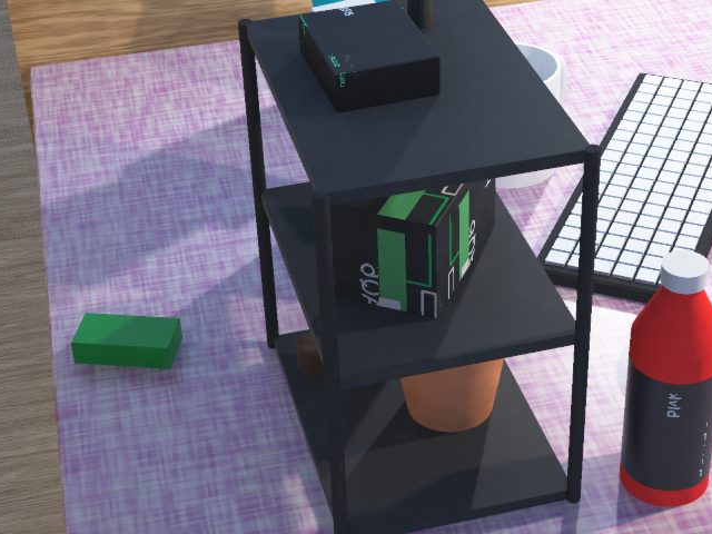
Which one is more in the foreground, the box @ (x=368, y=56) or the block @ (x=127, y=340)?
The box.
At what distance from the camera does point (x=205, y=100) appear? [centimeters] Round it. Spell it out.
One hundred fifty-six centimetres.
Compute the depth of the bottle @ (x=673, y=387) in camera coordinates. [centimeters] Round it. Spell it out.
One hundred one centimetres.
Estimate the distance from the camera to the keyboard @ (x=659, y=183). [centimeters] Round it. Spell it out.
One hundred thirty-seven centimetres.
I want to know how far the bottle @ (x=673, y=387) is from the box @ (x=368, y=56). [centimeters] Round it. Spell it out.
Twenty-nine centimetres.
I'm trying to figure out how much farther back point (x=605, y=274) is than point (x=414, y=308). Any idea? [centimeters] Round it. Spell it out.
Twenty-five centimetres.
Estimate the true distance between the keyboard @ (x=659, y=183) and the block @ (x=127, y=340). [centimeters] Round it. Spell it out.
Forty-nine centimetres.
